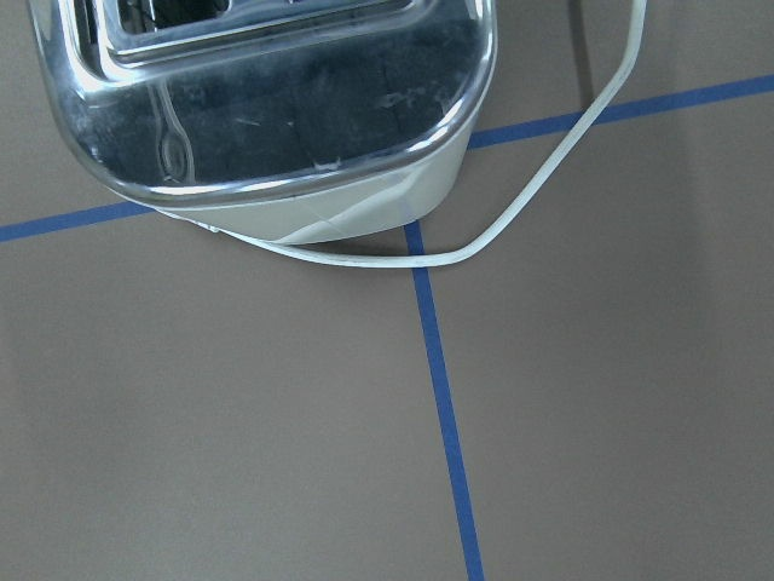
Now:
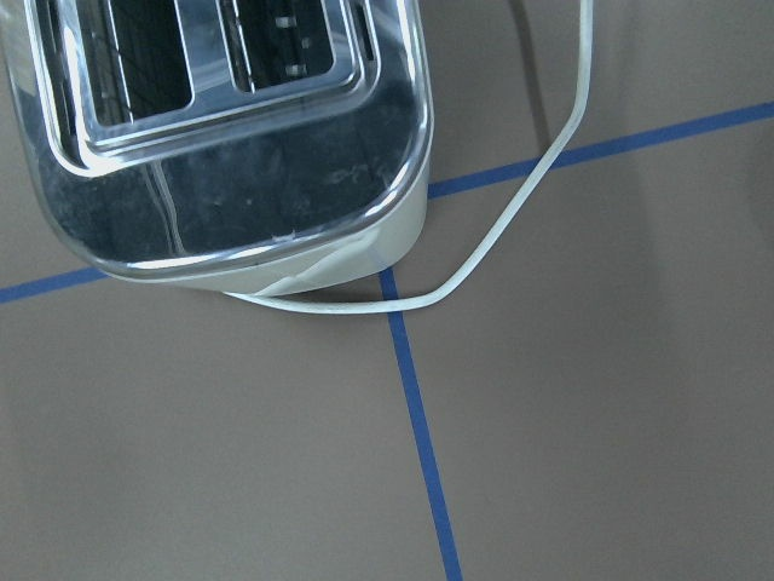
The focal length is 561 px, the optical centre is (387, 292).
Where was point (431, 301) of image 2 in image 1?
[459, 259]
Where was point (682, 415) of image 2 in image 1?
[714, 389]
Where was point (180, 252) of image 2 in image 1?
[211, 177]
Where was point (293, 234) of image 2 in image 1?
[338, 162]
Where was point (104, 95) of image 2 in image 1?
[129, 2]
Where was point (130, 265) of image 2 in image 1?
[153, 189]
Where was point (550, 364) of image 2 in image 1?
[580, 331]
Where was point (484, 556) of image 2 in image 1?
[499, 522]
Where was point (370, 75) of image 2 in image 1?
out of view
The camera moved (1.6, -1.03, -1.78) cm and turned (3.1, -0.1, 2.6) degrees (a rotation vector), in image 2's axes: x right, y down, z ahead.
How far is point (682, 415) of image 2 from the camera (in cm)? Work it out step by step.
In image 1: (714, 389)
Lens distortion: small
Without the rotation = (714, 389) rotated by (-3.1, 0.1, -2.6) degrees = (723, 405)
Parallax in x = 723 - 682 = 41 px
Pixels from centre = 723 - 387 = 336 px
Depth = (focal length · move right - pixels from centre · move ahead) / parallax = (561 · 1.6 - 336 · (-1.78)) / 41 = (897.6 - (-598.08)) / 41 = 1495.68 / 41 = 36.5 cm
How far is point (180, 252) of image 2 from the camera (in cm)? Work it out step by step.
In image 1: (211, 177)
Lens distortion: small
Without the rotation = (211, 177) rotated by (-3.1, 0.1, -2.6) degrees = (209, 216)
Parallax in y = 216 - 252 = -36 px
Pixels from centre = 216 - 292 = -76 px
Depth = (focal length · move down - pixels from centre · move ahead) / parallax = (561 · (-1.03) - (-76) · (-1.78)) / (-36) = (-577.83 - 135.28) / (-36) = -713.11 / (-36) = 19.8 cm
